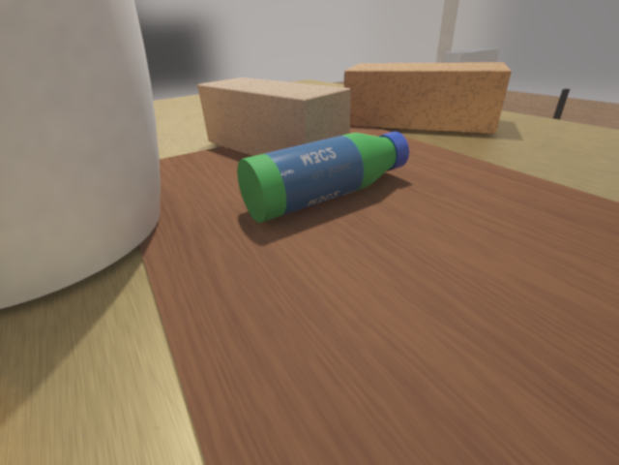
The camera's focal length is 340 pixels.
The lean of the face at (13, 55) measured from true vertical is 3°.
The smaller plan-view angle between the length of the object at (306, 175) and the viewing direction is 58°.
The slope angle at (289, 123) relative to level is 90°.
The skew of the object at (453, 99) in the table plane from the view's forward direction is 68°.
